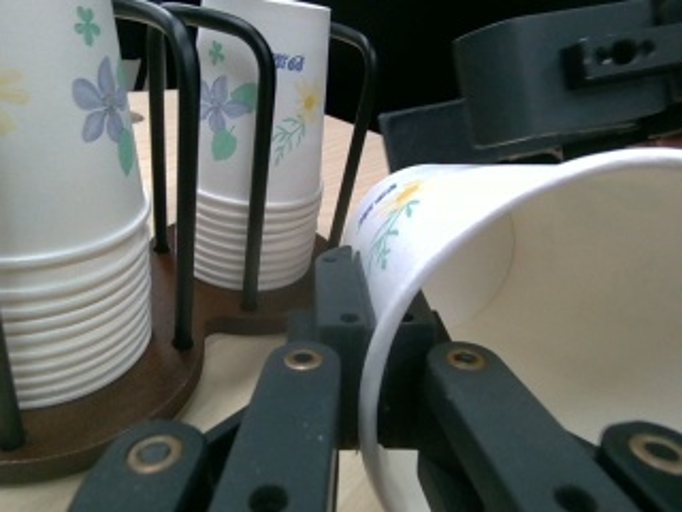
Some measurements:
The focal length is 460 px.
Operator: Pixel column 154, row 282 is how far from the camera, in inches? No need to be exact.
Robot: Roughly 8 in.
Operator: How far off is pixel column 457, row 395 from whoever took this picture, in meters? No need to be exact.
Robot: It's about 0.06 m away.
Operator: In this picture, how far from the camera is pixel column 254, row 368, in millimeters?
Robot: The depth is 197 mm.
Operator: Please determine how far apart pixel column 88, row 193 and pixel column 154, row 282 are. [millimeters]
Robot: Close to 96 mm.
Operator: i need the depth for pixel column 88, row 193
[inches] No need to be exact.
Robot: I'd say 5 in.
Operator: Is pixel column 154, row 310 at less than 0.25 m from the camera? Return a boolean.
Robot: true
